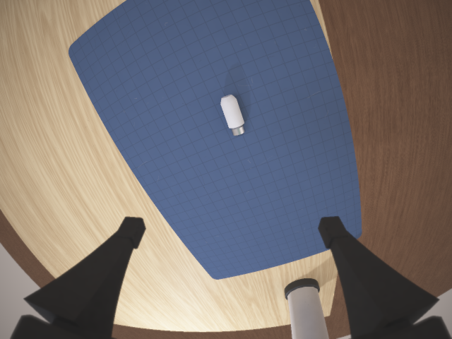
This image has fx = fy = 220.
### how far is the spot at (x=73, y=161) off the gripper centerline, left or right, in centimetres? Reply in plain English.
Probably 29.2cm left.

### how far is the plug off the gripper centerline, left or right, in centimetres? Reply in plain English.
Probably 0.2cm right.

### how far is the spot at (x=179, y=219) off the gripper centerline, left or right, in centimetres? Reply in plain English.
Probably 9.3cm left.

### how far is the spot at (x=51, y=67) off the gripper centerline, left or right, in centimetres? Reply in plain English.
Probably 30.1cm left.

### Along the tool's pointing axis, how far past the tip is the plug, in centimetres? Reply in plain English.
19.5cm or so.

